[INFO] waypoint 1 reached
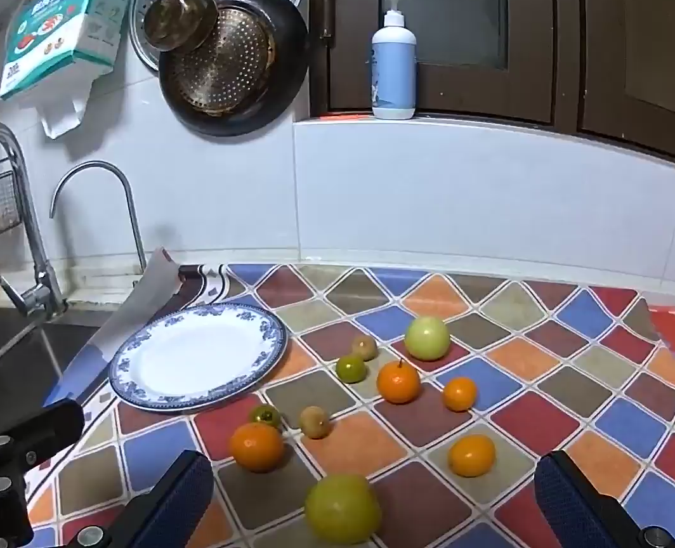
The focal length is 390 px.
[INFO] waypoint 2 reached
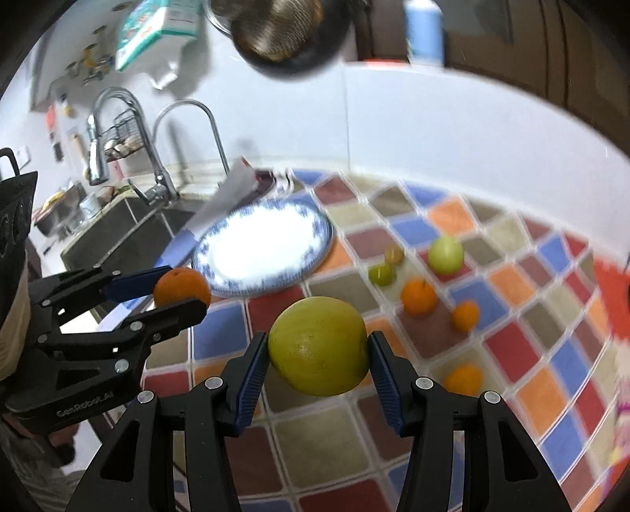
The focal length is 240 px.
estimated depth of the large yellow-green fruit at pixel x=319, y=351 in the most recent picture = 93 millimetres
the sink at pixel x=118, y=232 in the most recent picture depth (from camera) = 540 millimetres
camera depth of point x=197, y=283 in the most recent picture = 138 millimetres
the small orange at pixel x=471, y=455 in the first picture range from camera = 259 millimetres
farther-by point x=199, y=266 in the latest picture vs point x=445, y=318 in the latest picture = 82 millimetres
